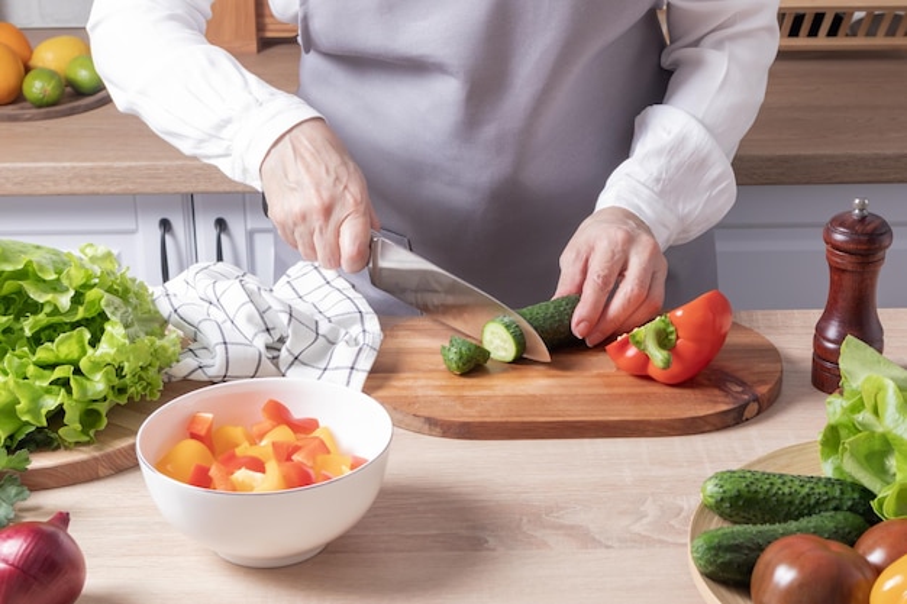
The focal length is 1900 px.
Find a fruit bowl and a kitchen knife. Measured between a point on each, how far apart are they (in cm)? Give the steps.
Fruit bowl: at (281, 509), depth ≈ 115.9 cm
Kitchen knife: at (442, 294), depth ≈ 152.9 cm
Offset across the image ≈ 16.3 cm
Depth offset = 152.9 - 115.9 = 37.0 cm
Total distance = √(offset across the image² + depth offset²) = √(16.3² + 37.0²) = 40.4 cm
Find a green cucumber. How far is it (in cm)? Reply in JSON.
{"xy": [781, 496], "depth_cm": 120.6}
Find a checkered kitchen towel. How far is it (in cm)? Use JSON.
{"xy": [268, 326], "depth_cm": 148.9}
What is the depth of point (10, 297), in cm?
138.1
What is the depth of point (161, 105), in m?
1.61
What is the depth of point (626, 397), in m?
1.43
